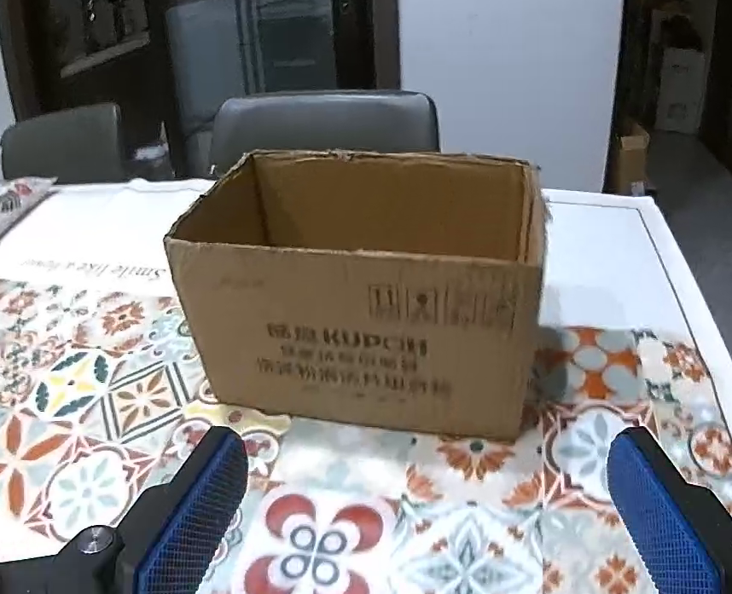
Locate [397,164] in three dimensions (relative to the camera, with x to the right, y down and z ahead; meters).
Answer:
(0.023, -0.103, 0.402)

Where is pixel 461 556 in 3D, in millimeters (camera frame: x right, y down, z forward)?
(54, 158, 289)

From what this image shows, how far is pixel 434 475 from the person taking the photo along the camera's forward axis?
34.1 centimetres

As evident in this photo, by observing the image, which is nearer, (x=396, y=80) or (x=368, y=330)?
(x=368, y=330)

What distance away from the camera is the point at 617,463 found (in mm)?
103

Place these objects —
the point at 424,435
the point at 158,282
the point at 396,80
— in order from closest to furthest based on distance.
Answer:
the point at 424,435
the point at 158,282
the point at 396,80

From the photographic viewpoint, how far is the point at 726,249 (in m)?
1.84

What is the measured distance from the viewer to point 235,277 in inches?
12.47

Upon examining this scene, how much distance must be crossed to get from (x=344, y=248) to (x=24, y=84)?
1986 mm

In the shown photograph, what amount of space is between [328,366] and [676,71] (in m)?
3.54

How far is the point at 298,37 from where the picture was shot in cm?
147.3

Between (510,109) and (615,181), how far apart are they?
0.40m

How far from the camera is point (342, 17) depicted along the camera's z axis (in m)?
1.38

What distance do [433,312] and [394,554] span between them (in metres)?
0.15

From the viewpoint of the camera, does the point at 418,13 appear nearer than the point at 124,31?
Yes

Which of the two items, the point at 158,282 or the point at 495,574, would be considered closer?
the point at 495,574

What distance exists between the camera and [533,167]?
1.204 feet

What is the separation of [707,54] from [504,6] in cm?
249.1

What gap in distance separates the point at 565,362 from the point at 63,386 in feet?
1.50

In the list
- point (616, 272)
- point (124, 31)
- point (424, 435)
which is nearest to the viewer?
point (424, 435)

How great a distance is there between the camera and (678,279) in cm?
48.9

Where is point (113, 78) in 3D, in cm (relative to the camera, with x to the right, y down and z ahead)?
(-126.2, -104.2, 220.7)

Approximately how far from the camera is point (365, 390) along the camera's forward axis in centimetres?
35.2
